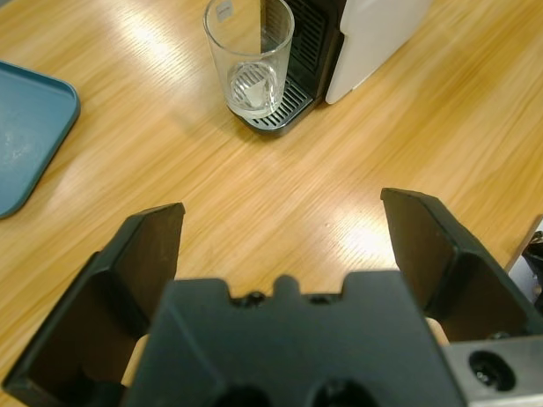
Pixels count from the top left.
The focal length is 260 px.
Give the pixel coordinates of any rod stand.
No rod stand in view, so I can't say.
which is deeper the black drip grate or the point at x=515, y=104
the point at x=515, y=104
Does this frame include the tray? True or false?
true
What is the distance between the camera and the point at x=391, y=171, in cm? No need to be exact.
31 centimetres
